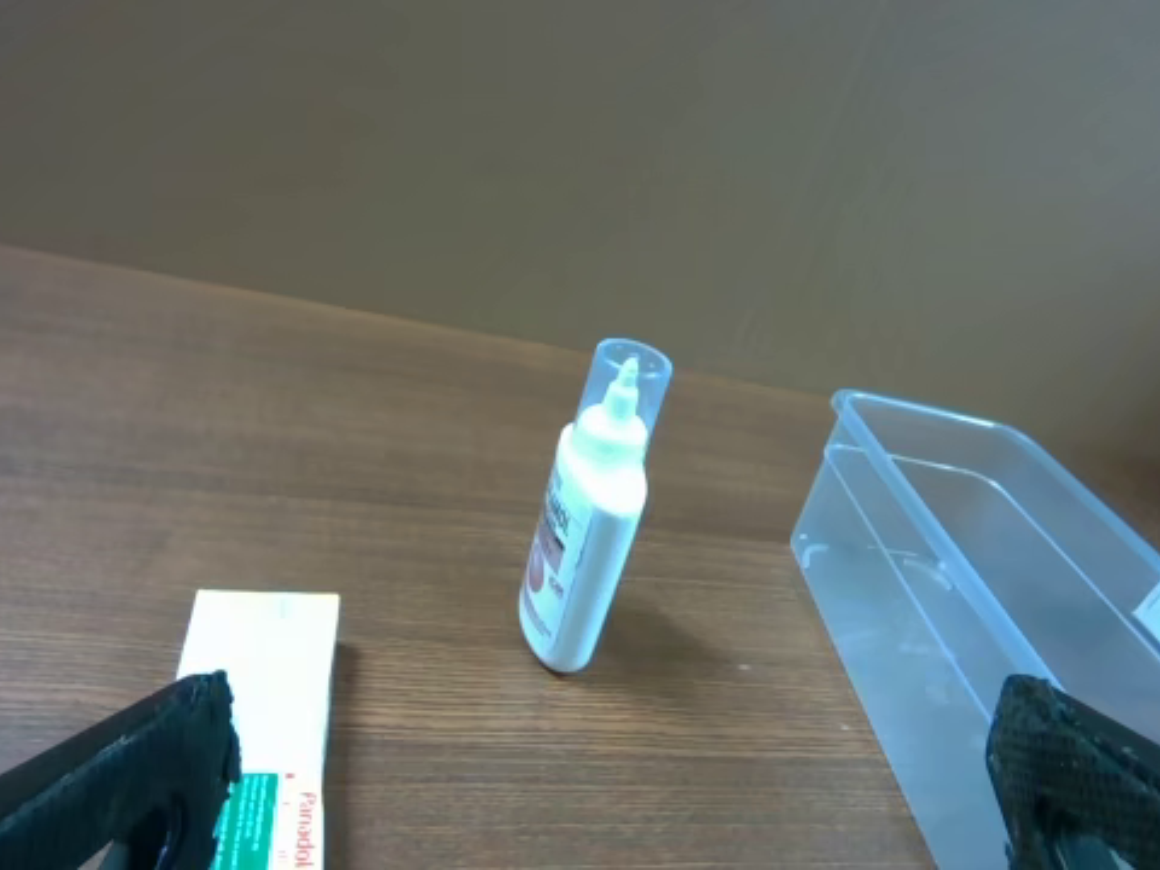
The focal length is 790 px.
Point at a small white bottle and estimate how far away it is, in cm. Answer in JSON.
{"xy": [598, 491], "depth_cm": 28.8}
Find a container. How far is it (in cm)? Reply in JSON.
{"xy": [958, 484], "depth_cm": 47.1}
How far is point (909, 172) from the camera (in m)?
0.583
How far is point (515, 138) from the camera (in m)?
0.531
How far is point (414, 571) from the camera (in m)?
0.362
